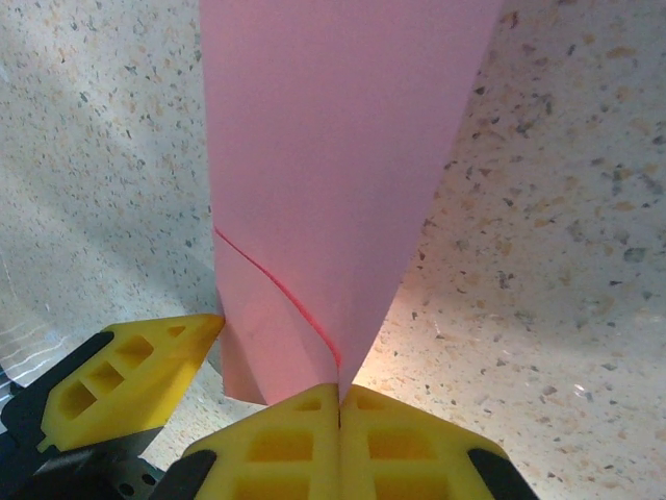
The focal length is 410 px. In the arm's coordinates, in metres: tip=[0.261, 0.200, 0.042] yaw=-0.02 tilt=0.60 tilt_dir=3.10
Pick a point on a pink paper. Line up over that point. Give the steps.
Pink paper: pixel (336, 98)
Going straight down, the gripper lands at: (406, 330)
Gap right in the image ≈ -0.020 m
Gap up in the image ≈ 0.063 m
Image right, in the arm's axes = (cos(yaw), sin(yaw)) = (cos(-0.02), sin(-0.02)) = (1.000, -0.020)
Image up, in the arm's axes = (-sin(yaw), cos(yaw)) = (0.020, 1.000)
Move = gap right × image right + gap up × image up = -0.020 × (1.000, -0.020) + 0.063 × (0.020, 1.000) = (-0.019, 0.063) m
Target = tip + move = (0.261, 0.200) + (-0.019, 0.063) = (0.242, 0.263) m
Distance to move = √((-0.019)² + 0.063²) = 0.066 m
Lined up to begin with (within 0.02 m)? 0.066 ≥ 0.02, so no
